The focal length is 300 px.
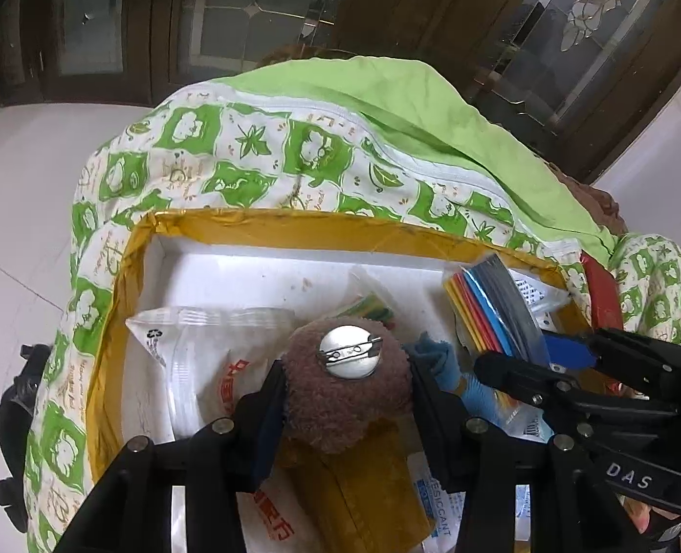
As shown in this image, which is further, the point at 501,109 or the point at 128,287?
the point at 501,109

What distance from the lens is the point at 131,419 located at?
3.52 inches

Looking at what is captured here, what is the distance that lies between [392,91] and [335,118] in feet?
0.270

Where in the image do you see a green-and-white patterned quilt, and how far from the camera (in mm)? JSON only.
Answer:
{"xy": [235, 156], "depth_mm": 175}

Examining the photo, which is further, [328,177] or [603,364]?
[328,177]

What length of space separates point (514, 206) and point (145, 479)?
0.919 feet

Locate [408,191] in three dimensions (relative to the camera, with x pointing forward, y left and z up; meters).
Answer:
(0.193, -0.045, 0.057)

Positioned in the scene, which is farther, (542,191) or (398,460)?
(542,191)

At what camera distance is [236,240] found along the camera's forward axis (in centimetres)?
14.3

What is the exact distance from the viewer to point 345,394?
96 millimetres

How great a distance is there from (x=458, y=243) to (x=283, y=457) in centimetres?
14.8

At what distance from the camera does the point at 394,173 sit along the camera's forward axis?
19.3 centimetres

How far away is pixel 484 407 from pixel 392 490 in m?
0.061

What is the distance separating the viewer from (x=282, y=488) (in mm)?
98

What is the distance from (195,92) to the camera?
17.2 cm

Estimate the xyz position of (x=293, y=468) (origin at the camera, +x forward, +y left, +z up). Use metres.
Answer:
(0.103, 0.020, -0.078)

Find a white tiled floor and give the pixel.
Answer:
(15, 195)

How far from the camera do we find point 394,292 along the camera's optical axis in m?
0.178

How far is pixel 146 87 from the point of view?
31.41 inches
